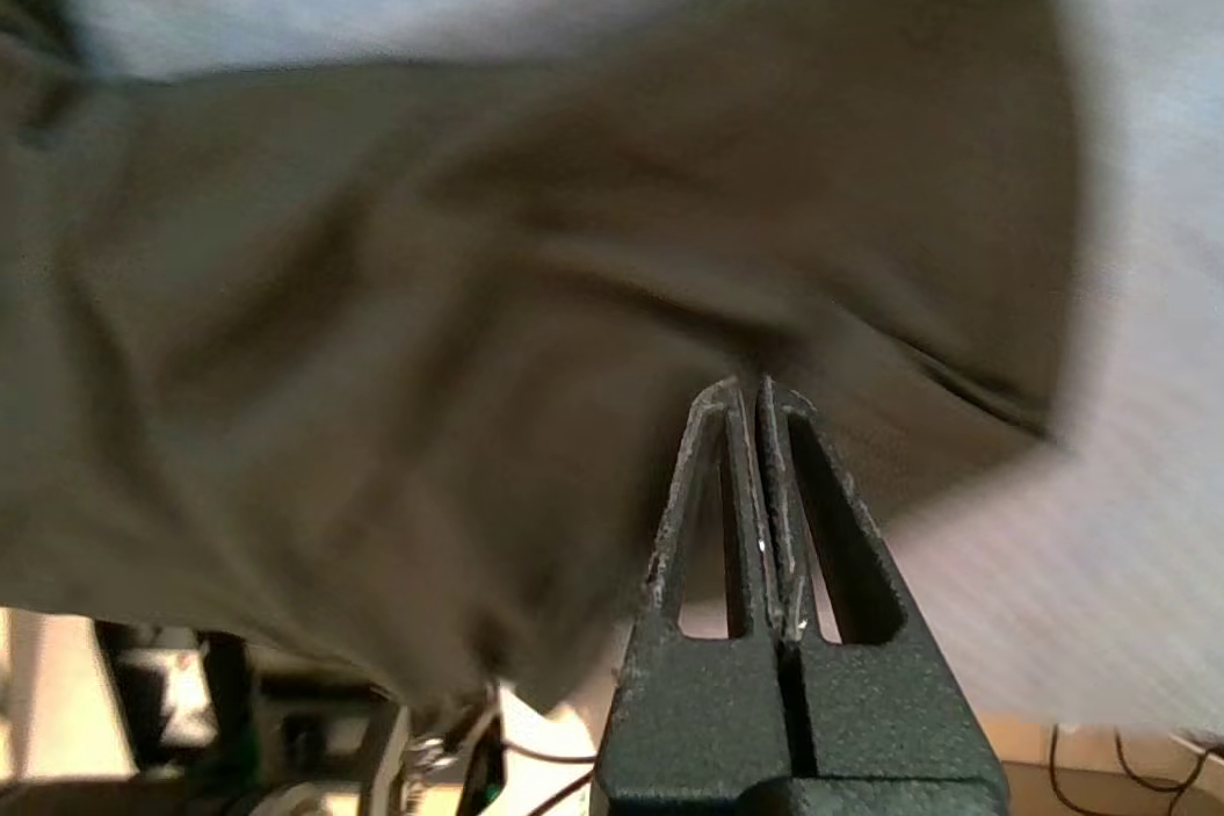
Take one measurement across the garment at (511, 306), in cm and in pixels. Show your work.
Actual size ≈ 14.5 cm
Opposite edges: (511, 65), (511, 678)
Apparent size = 678 - 65 = 613 px
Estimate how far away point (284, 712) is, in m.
0.65
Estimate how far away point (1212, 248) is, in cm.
15.6
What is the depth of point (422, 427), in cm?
16.9
